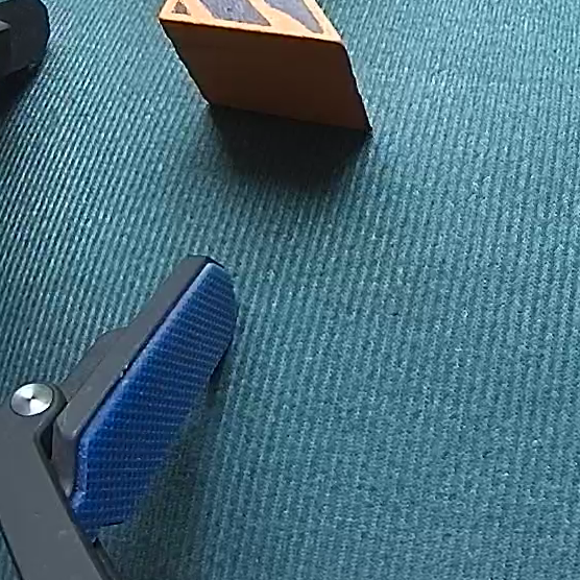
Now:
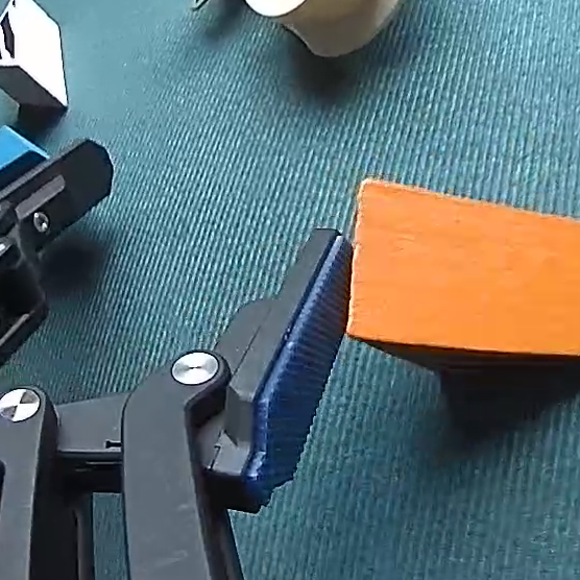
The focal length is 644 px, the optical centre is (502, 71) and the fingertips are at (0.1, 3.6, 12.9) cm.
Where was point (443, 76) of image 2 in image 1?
out of view
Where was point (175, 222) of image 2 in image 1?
[45, 112]
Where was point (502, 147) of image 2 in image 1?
[417, 57]
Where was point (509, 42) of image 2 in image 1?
out of view
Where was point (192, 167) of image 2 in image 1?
[72, 54]
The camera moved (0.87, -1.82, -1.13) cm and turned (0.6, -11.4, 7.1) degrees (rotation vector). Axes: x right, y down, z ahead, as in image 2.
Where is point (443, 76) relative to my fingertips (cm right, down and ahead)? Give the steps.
Match in image 1: out of view, so can't triangulate
Depth by eye ≈ 16.1 cm
Right of the camera = (x − centre x) × depth ÷ focal length = (443 − 502) × 16.1 ÷ 644 = -1.5 cm
Down from the camera = (y − centre y) × depth ÷ focal length = (76 − 71) × 16.1 ÷ 644 = 0.1 cm
Offset = (right, down, depth) − fingertips = (-1.5, 0.1, 16.1) − (0.1, 3.6, 12.9) = (-1.6, -3.5, 3.2) cm
If I closed now, would that point be between the fingertips? no
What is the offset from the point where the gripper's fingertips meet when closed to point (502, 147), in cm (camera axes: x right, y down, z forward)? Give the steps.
Match in image 1: (417, 57)
Lens distortion: small
Corrected for the turn = (417, 57) rotated by (-0.6, 11.4, -7.1) degrees = (545, 66)
Parallax in y = 66 − 147 = -81 px
Pixels from centre = 66 − 71 = -5 px
Depth = (focal length × move down − pixels from centre × move ahead) ÷ parallax = (644 × (-1.82) − (-5) × (-1.13)) ÷ (-81) = (-1172.08 − 5.65) ÷ (-81) = -1177.73 ÷ (-81) = 14.5 cm
Right of the camera = (x − centre x) × depth ÷ focal length = (502 − 502) × 14.5 ÷ 644 = 0.0 cm
Down from the camera = (y − centre y) × depth ÷ focal length = (147 − 71) × 14.5 ÷ 644 = 1.7 cm
Offset = (right, down, depth) − fingertips = (0.0, 1.7, 14.5) − (0.1, 3.6, 12.9) = (-0.1, -1.9, 1.6) cm
If I closed now, would that point be between the fingertips? no
